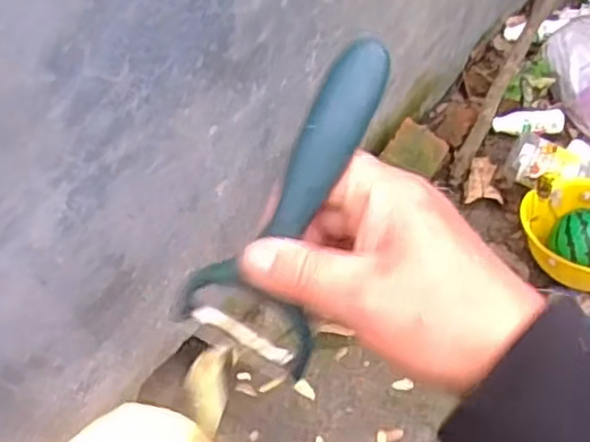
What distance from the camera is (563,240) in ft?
4.36

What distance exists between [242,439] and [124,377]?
29.1 cm

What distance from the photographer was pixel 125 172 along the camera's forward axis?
0.84 meters

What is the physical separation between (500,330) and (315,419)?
1114 mm

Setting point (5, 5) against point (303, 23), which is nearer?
point (5, 5)

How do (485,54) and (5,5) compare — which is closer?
(5,5)

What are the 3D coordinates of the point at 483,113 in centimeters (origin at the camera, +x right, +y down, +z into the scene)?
(38.0, -21.6, 147.9)

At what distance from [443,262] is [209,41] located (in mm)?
622

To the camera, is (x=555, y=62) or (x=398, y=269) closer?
(x=398, y=269)

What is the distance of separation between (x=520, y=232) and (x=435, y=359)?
1.25 m

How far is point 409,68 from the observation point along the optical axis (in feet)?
4.40

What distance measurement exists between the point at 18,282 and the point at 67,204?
0.354 ft

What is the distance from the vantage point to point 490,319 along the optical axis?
0.25 m

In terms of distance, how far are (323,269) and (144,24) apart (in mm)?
533

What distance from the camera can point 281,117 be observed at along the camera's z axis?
1.06m

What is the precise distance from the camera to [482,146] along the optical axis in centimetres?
158.2

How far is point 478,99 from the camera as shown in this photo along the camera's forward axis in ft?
5.25

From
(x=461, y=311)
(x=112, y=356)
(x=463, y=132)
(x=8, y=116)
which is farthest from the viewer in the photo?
(x=463, y=132)

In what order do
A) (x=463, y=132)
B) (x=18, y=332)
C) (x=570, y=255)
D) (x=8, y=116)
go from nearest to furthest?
(x=8, y=116), (x=18, y=332), (x=570, y=255), (x=463, y=132)

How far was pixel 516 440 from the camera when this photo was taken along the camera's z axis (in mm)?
254

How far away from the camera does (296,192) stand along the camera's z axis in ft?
0.93

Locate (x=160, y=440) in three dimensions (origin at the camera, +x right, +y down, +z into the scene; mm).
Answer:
(-40, 66, 221)

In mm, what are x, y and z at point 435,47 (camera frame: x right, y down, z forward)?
(265, -329, 1390)
